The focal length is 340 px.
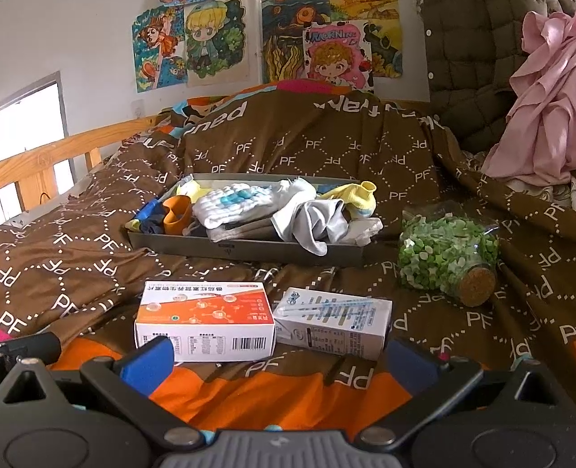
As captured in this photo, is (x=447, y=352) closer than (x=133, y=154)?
Yes

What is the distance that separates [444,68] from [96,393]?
1.013 metres

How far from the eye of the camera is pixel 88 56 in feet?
3.942

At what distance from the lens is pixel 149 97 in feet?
4.131

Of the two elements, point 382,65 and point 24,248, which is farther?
point 382,65

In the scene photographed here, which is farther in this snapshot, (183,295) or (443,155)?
(443,155)

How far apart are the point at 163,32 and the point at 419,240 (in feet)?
4.349

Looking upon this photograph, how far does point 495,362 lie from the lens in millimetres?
240

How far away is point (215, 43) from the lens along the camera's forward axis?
1.141 meters

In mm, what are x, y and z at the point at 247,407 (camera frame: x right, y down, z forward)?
(-33, 138, 240)

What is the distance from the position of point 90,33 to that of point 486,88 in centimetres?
159.6

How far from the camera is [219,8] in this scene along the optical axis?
3.533ft

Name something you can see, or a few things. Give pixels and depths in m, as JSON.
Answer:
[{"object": "grey tray", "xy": [258, 251], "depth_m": 0.437}, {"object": "crumpled grey-white cloth", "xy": [315, 223], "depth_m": 0.427}, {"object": "yellow sock", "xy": [355, 197], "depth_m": 0.440}, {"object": "orange-and-white box", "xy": [204, 316], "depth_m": 0.284}, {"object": "brown quilt", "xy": [65, 256], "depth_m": 0.369}, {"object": "smaller white box", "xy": [334, 321], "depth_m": 0.302}]

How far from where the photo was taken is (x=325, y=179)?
0.638 meters

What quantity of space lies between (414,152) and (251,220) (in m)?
0.398

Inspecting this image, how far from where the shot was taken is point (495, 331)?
0.906 ft

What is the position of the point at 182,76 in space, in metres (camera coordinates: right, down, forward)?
(-0.425, -0.650, 1.207)

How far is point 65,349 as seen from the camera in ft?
0.828
